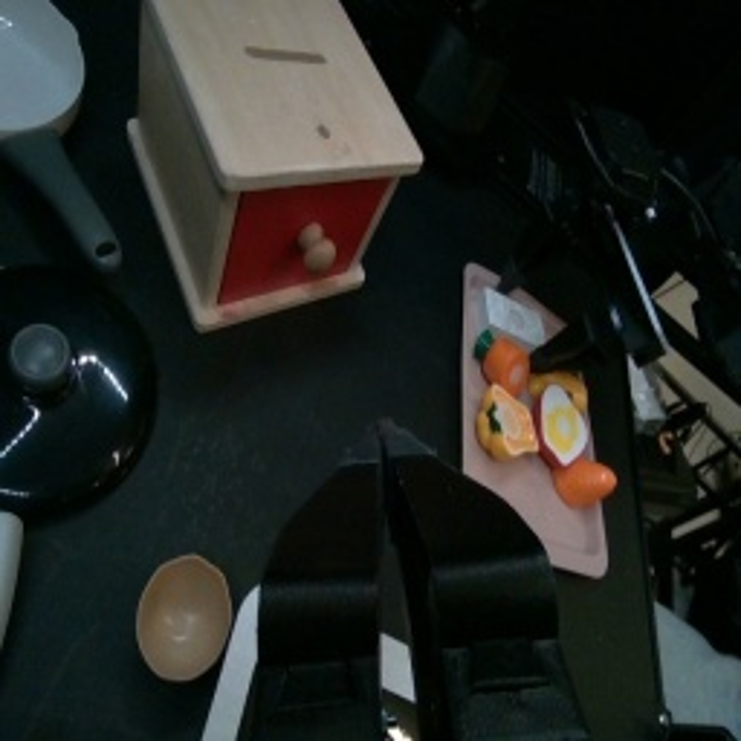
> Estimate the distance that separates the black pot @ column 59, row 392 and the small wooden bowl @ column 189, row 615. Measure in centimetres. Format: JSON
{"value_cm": 10.7}
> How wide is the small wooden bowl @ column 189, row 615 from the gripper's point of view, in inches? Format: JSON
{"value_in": 1.6}
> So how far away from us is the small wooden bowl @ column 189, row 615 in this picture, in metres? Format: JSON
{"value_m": 0.219}
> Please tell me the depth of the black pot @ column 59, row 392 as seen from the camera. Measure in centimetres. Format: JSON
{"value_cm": 22.6}
